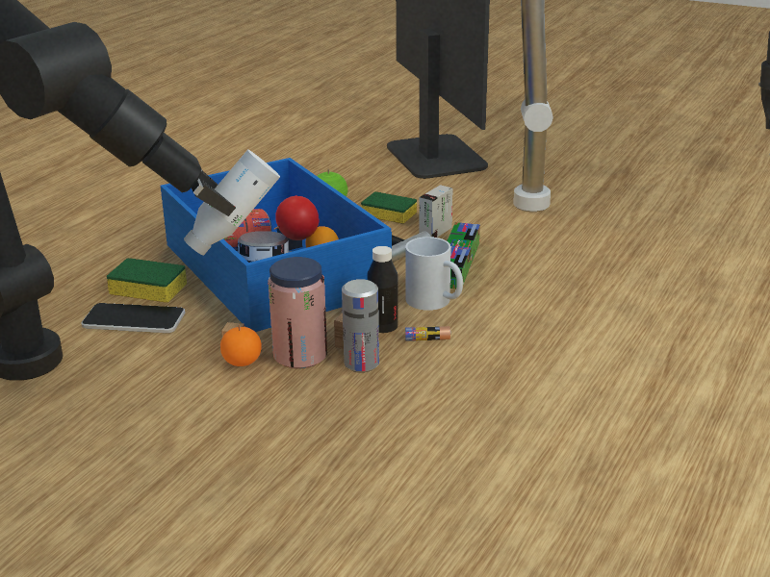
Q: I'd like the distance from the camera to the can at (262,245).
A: The photo places the can at (262,245) at a depth of 1.8 m.
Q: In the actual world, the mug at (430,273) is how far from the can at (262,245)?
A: The distance separating the mug at (430,273) and the can at (262,245) is roughly 0.3 m.
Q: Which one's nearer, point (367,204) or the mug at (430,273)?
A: Looking at point (367,204) and the mug at (430,273), the camera sits closer to the mug at (430,273).
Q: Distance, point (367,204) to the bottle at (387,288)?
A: Point (367,204) and the bottle at (387,288) sit about 0.5 m from each other.
